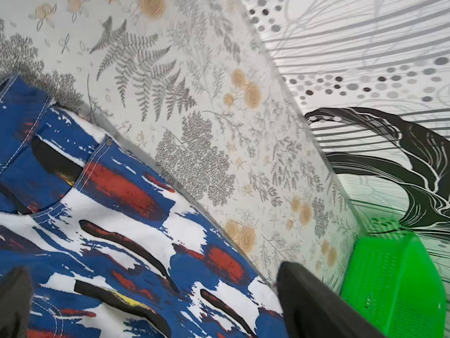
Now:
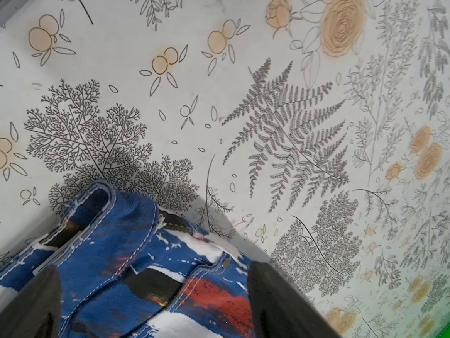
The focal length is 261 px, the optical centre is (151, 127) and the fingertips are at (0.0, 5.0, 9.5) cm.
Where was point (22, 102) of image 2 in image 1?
out of view
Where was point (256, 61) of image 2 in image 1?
[102, 17]
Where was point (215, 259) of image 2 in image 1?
[101, 140]
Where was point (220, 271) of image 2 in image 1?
[105, 149]
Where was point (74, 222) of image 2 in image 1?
out of view
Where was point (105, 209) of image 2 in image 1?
[10, 80]
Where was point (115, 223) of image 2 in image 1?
[20, 96]
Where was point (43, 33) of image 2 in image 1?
out of view
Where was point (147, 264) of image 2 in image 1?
[49, 134]
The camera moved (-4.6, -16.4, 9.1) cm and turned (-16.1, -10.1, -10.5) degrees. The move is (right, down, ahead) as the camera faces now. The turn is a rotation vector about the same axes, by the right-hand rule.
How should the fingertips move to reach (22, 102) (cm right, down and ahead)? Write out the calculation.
Match in image 1: out of view, so can't triangulate
Depth ≈ 13.2 cm
Right of the camera = (x - centre x) * depth / focal length = (22 - 151) * 13.2 / 261 = -6.5 cm
Down from the camera = (y - centre y) * depth / focal length = (102 - 127) * 13.2 / 261 = -1.3 cm
Offset = (right, down, depth) - fingertips = (-6.5, -1.3, 13.2) - (0.0, 5.0, 9.5) = (-6.5, -6.3, 3.7) cm
Between the fingers? no
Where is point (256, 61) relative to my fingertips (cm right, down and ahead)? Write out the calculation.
Match in image 1: (102, 17)
Lens distortion: small, but non-square pixels can throw off triangulation
Depth ≈ 17.3 cm
Right of the camera ≈ 7.0 cm
Down from the camera ≈ -4.0 cm
Offset = (right, down, depth) - fingertips = (7.0, -4.0, 17.3) - (0.0, 5.0, 9.5) = (7.0, -9.0, 7.8) cm
Between the fingers? no
